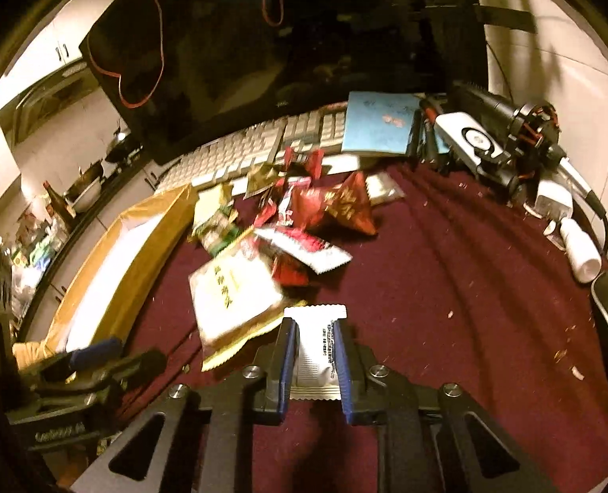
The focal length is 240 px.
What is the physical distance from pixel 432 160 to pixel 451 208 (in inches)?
2.17

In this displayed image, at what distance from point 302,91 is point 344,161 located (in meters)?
0.176

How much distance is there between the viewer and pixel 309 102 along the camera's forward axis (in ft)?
1.195

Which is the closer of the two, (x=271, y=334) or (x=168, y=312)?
(x=271, y=334)

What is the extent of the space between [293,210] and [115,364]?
179 millimetres

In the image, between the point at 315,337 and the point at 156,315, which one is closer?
the point at 315,337

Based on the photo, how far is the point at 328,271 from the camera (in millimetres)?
177

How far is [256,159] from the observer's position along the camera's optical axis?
330 millimetres

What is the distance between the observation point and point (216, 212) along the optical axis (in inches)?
8.93

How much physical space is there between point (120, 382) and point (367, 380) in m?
0.123

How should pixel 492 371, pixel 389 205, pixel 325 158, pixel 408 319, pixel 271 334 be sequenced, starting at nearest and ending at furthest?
pixel 492 371
pixel 408 319
pixel 271 334
pixel 389 205
pixel 325 158

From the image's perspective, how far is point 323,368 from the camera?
10.7 centimetres

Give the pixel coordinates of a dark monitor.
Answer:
(290, 50)

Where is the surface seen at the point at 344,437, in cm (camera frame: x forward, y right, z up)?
(9.4, 2.0, -9.6)

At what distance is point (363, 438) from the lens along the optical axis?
0.300 ft

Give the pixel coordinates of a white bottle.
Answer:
[580,248]

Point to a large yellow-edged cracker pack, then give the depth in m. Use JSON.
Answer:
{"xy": [231, 295], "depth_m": 0.164}

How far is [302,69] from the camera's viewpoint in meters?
0.315

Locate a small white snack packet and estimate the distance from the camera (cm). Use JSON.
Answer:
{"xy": [316, 360], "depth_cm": 11.0}

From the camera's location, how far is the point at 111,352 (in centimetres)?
15.5

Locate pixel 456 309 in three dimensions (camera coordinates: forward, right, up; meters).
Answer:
(0.122, 0.091, -0.036)
